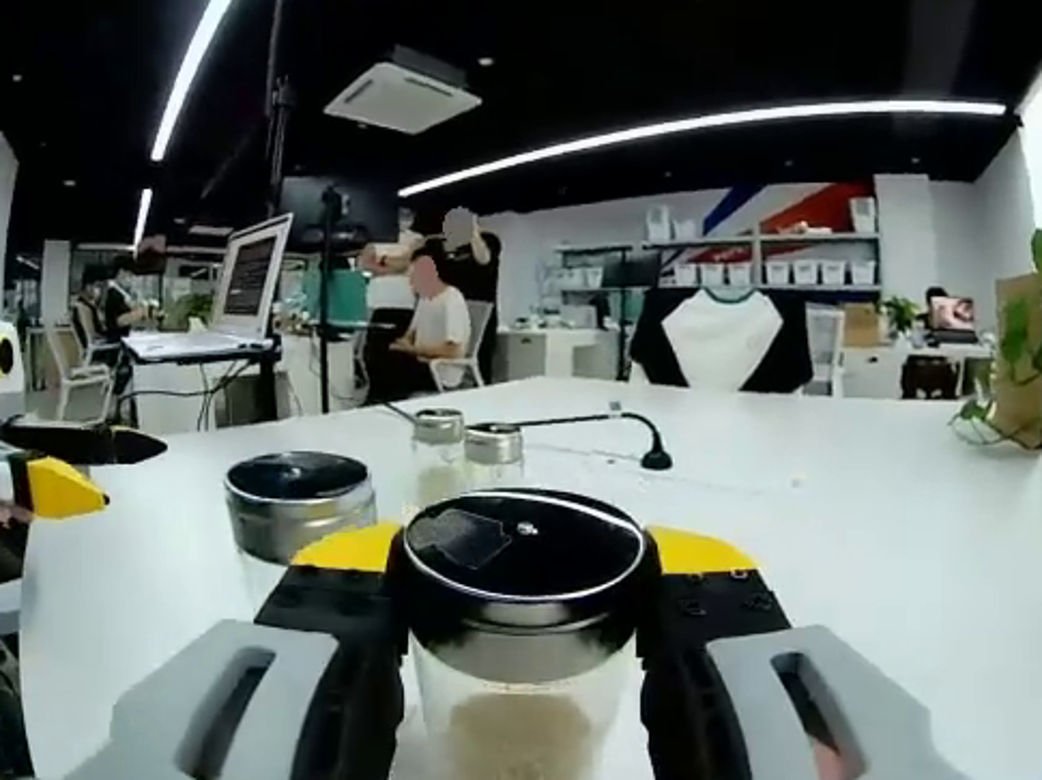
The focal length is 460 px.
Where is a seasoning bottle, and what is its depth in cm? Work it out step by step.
Position in the image: (493, 443)
Endpoints: (467, 455), (523, 455)
Apparent size = 523 - 467 = 56 px
Real size ≈ 4.1 cm
Depth = focal length × real size / apparent size = 460 × 4.1 / 56 = 33.7 cm
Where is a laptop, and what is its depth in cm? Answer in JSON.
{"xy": [254, 256], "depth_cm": 81.7}
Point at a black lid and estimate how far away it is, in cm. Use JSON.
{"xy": [282, 475], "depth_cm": 13.1}
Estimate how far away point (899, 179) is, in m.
3.367
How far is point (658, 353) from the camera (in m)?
1.131
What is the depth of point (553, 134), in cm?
413.0
